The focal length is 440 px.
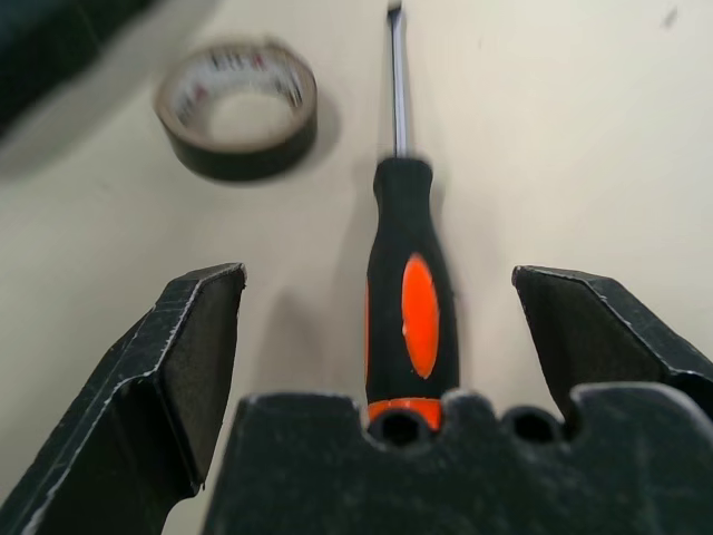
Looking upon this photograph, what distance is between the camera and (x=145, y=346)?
0.203 feet

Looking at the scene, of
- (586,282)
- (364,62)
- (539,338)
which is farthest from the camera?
(364,62)

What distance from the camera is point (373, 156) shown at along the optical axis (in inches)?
6.05

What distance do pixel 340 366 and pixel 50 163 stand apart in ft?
0.37

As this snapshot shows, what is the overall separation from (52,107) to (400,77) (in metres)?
0.12

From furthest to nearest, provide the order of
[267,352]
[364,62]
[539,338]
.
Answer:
[364,62] → [267,352] → [539,338]

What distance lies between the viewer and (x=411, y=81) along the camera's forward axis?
0.17 metres

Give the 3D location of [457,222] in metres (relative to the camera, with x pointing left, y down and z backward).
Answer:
(-0.035, -0.014, -0.144)

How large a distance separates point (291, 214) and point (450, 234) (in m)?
0.05

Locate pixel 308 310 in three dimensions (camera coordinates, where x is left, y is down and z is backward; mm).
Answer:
(12, 12, -125)

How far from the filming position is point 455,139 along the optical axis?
158mm

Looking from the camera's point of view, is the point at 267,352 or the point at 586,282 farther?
the point at 267,352

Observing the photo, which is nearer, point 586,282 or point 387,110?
point 586,282

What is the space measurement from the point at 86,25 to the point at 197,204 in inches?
3.18

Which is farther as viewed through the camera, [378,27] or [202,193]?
[378,27]

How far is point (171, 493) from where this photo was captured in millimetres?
63

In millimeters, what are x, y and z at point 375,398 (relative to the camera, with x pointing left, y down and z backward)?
(-6, 31, -105)

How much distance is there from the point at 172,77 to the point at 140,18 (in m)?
0.05

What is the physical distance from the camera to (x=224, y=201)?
14.1 centimetres

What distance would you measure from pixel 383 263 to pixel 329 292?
2.0 centimetres

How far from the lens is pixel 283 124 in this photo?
0.511 ft

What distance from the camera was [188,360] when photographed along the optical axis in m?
0.07

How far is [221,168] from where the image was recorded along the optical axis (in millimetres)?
142
